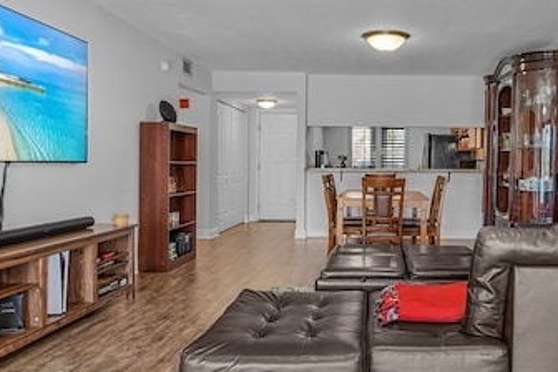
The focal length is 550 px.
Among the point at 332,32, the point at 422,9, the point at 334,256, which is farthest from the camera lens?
the point at 332,32

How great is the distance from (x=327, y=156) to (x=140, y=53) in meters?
3.66

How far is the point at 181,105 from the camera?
6772mm

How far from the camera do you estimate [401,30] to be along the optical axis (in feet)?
17.3

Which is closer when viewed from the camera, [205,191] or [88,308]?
[88,308]

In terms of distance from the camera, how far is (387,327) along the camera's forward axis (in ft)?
6.94

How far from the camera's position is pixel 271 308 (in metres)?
2.55

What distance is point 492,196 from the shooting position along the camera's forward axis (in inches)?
253

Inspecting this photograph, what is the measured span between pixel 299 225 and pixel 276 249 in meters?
1.06

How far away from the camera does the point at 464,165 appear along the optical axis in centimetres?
800

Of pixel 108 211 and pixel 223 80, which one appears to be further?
pixel 223 80

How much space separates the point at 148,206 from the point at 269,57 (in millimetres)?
2412

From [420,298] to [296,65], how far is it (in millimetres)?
5542

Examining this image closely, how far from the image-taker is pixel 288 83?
313 inches

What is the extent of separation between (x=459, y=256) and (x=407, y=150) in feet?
15.9

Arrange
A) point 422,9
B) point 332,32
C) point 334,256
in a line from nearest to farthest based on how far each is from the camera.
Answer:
1. point 334,256
2. point 422,9
3. point 332,32

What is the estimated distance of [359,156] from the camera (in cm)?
864

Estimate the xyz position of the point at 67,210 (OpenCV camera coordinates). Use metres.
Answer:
(-1.60, 0.18, 4.63)

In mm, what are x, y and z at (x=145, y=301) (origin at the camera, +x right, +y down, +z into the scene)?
(-1023, 908, 4670)

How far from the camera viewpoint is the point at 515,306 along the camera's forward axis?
180 centimetres

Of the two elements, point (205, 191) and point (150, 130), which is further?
point (205, 191)

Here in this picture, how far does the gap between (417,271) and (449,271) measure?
0.63 ft

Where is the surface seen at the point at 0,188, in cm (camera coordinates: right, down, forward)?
(-171, 1, 383)
